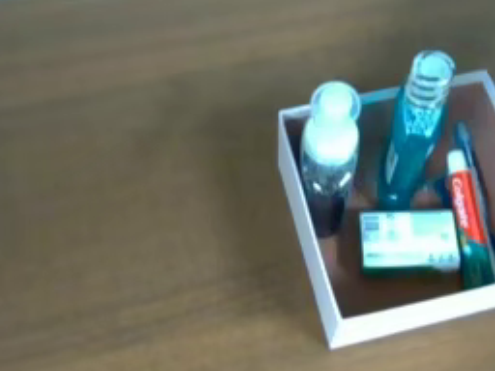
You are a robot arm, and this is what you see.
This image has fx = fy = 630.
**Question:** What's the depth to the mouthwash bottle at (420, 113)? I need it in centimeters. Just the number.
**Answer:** 47.7

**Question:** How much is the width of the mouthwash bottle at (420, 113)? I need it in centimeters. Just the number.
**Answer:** 3.8

